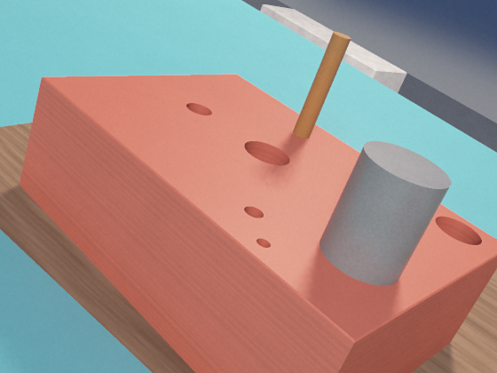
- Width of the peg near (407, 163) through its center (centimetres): 2.8
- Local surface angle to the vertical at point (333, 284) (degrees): 90
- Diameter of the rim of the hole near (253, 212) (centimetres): 0.7
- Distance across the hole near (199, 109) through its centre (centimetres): 1.2
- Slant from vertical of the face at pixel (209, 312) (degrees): 0
